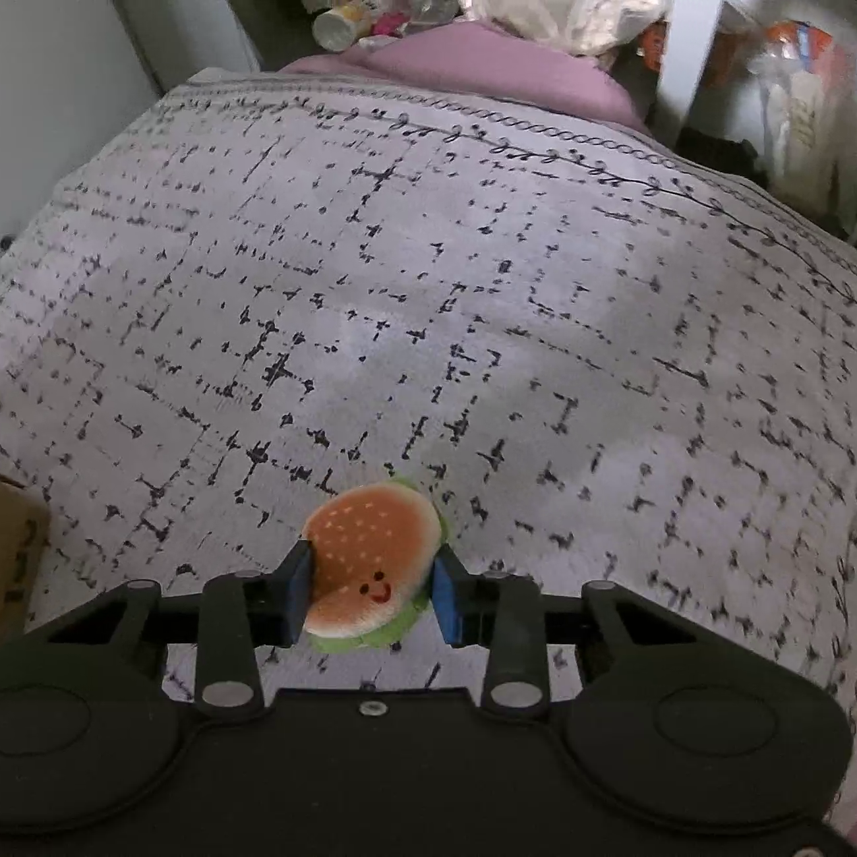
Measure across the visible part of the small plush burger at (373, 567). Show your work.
True size ≈ 4.5 cm
Endpoints: (371, 485), (375, 645)
Apparent size = √((375 - 371)² + (645 - 485)²) = 160 px
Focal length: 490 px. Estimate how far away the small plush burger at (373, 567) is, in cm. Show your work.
Distance = focal length × true size / apparent size = 490 × 4.5 / 160 = 13.8 cm
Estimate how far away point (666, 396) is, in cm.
19.1
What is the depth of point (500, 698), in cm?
5.6
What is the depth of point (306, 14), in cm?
42.5
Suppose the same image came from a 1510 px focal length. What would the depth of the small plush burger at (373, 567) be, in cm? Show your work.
Distance = focal length × true size / apparent size = 1510 × 4.5 / 160 = 42.5 cm
